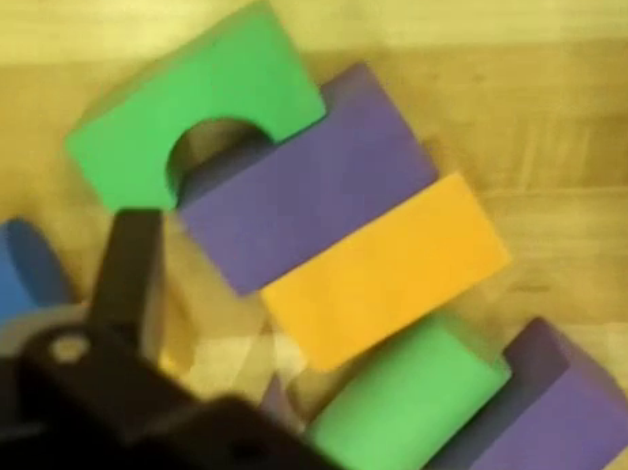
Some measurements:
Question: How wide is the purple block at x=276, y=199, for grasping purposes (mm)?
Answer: 36 mm

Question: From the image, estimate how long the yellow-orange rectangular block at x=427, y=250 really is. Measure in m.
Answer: 0.073 m

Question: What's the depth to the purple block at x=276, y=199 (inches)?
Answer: 12.2 in

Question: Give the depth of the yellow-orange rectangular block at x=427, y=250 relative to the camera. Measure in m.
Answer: 0.316 m

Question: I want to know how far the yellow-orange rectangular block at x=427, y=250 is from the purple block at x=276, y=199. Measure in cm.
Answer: 5.1 cm

